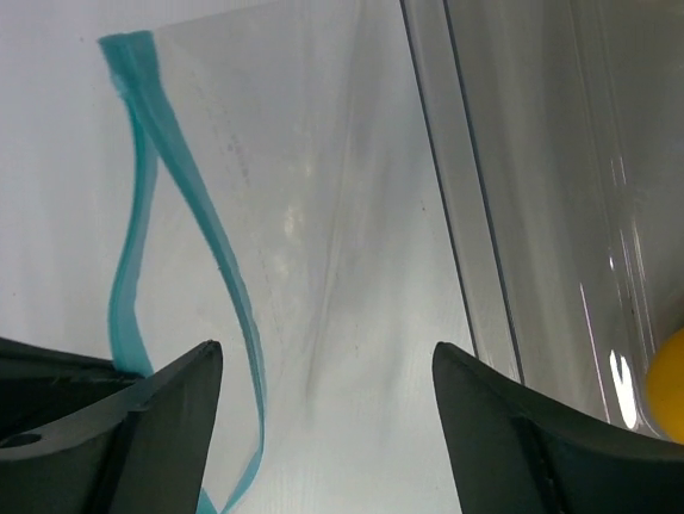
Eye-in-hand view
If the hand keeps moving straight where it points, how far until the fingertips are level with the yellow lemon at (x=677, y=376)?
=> 1.9 cm
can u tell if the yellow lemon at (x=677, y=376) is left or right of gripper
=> right
